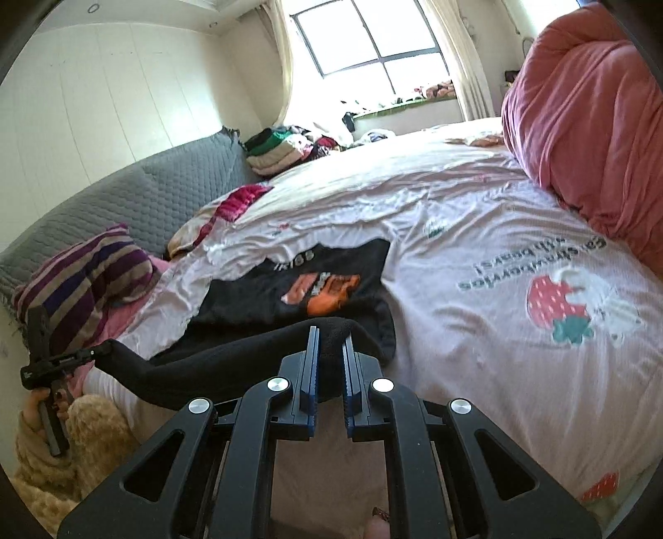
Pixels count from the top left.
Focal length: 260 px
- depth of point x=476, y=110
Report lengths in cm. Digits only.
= 200.2
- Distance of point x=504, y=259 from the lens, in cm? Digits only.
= 29.5
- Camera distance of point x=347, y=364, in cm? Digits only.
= 9.2
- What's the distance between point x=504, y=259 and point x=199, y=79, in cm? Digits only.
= 285.2
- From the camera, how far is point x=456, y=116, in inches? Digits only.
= 87.3
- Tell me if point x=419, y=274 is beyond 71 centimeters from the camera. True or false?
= False.
